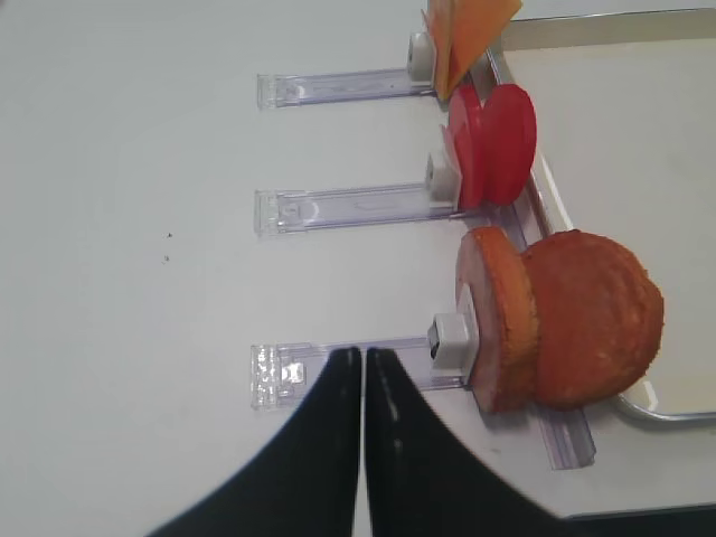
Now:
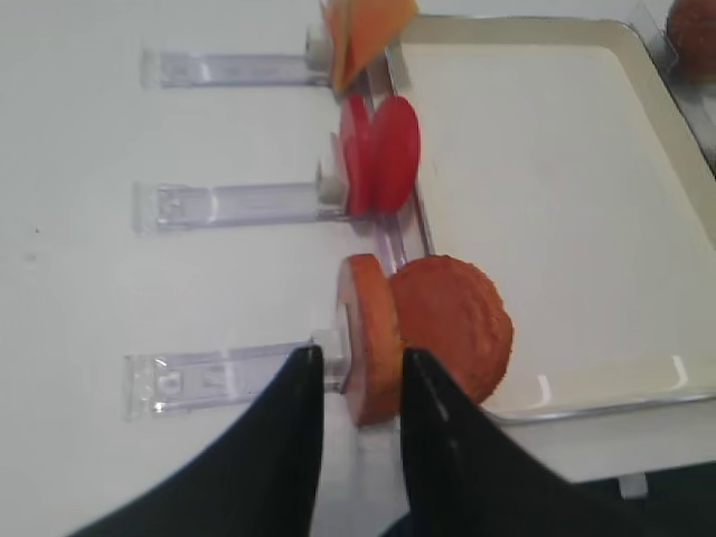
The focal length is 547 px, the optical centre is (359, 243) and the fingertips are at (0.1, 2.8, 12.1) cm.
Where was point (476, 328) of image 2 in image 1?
[619, 299]
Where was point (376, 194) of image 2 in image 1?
[491, 183]
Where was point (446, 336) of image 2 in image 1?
[584, 312]
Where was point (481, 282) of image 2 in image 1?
[620, 251]
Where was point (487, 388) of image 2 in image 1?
[638, 366]
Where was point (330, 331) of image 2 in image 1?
[453, 315]
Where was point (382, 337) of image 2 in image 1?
[513, 300]
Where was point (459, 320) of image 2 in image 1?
[597, 293]
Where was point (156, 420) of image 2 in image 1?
[281, 408]
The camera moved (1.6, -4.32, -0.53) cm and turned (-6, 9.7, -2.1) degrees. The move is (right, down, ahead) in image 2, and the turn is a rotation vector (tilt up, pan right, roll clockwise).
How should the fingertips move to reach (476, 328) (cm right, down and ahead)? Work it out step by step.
Match in image 1: (619, 299)
Lens distortion: small
With the camera's turn undone = (619, 299) rotated by (6, -9.7, 2.1) degrees = (511, 247)
Disparity in y = 247 − 328 = -81 px
Pixels from centre = 247 − 243 = 4 px
Depth = (focal length × move down − pixels from centre × move ahead) ÷ disparity = (547 × (-4.32) − 4 × (-0.53)) ÷ (-81) = (-2363.04 − (-2.12)) ÷ (-81) = -2360.92 ÷ (-81) = 29.1 cm
Right of the camera = (x − centre x) × depth ÷ focal length = (476 − 359) × 29.1 ÷ 547 = 6.2 cm
Down from the camera = (y − centre y) × depth ÷ focal length = (328 − 243) × 29.1 ÷ 547 = 4.5 cm
Offset = (right, down, depth) − fingertips = (6.2, 4.5, 29.1) − (0.1, 2.8, 12.1) = (6.1, 1.7, 17.0) cm
Between the fingers? no
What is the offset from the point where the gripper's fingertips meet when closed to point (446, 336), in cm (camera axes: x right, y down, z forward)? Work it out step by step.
Match in image 1: (584, 312)
Lens distortion: small
With the camera's turn undone = (584, 312) rotated by (6, -9.7, 2.1) degrees = (479, 258)
Disparity in y = 258 − 336 = -78 px
Pixels from centre = 258 − 243 = 15 px
Depth = (focal length × move down − pixels from centre × move ahead) ÷ disparity = (547 × (-4.32) − 15 × (-0.53)) ÷ (-78) = (-2363.04 − (-7.95)) ÷ (-78) = -2355.09 ÷ (-78) = 30.2 cm
Right of the camera = (x − centre x) × depth ÷ focal length = (446 − 359) × 30.2 ÷ 547 = 4.8 cm
Down from the camera = (y − centre y) × depth ÷ focal length = (336 − 243) × 30.2 ÷ 547 = 5.1 cm
Offset = (right, down, depth) − fingertips = (4.8, 5.1, 30.2) − (0.1, 2.8, 12.1) = (4.7, 2.3, 18.1) cm
Between the fingers? no
